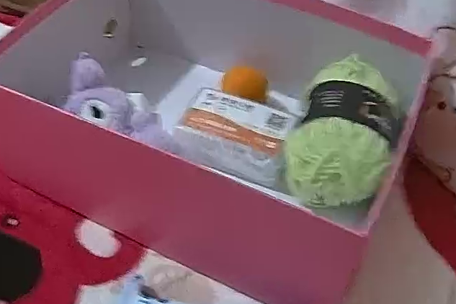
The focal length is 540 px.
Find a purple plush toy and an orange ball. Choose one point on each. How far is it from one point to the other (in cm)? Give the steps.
Purple plush toy: pixel (101, 104), depth: about 39.1 cm
Orange ball: pixel (246, 82), depth: about 43.3 cm
Gap across the image: about 11.7 cm
Depth gap = 43.3 - 39.1 = 4.2 cm
Total distance = sqrt(gap across the image^2 + depth gap^2) = sqrt(11.7^2 + 4.2^2) = 12.4 cm
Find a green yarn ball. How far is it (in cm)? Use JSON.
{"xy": [338, 160], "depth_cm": 34.9}
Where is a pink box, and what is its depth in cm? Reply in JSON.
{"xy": [166, 27], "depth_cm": 48.2}
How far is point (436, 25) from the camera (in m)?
0.355
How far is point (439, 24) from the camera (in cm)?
35.3
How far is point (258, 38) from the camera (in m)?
0.437
